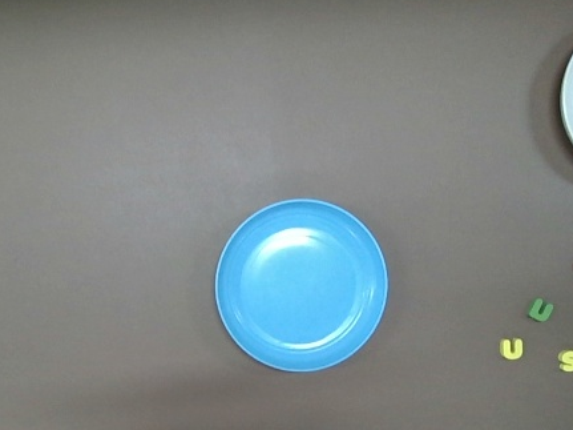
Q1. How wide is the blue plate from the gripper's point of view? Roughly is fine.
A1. Approximately 20 centimetres.

